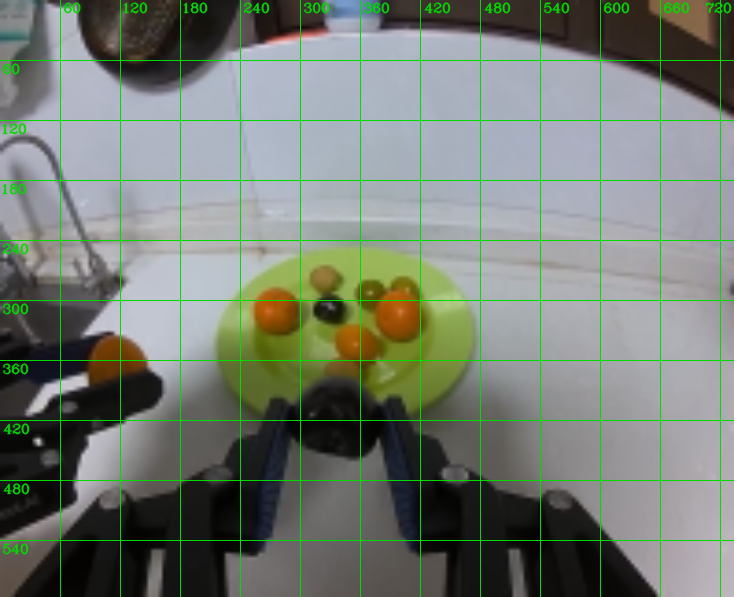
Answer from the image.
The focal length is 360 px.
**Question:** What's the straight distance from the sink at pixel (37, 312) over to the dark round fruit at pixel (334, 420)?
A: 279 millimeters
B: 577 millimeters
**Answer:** B

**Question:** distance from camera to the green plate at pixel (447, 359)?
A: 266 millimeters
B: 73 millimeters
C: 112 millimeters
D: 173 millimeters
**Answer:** A

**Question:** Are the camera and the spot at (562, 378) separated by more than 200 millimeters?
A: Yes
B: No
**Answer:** A

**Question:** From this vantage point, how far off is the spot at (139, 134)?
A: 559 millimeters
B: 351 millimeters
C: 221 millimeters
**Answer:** B

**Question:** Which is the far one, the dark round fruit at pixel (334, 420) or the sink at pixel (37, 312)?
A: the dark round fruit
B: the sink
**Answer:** B

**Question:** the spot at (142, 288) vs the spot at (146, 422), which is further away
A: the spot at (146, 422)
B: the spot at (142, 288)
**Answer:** B

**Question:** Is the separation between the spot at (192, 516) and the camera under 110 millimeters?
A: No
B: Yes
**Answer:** B

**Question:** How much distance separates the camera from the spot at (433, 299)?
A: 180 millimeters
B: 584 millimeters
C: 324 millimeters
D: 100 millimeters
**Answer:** C

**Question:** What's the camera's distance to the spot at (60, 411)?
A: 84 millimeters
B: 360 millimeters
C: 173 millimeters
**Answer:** A

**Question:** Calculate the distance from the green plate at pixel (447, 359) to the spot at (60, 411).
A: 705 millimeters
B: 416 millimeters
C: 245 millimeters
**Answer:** C

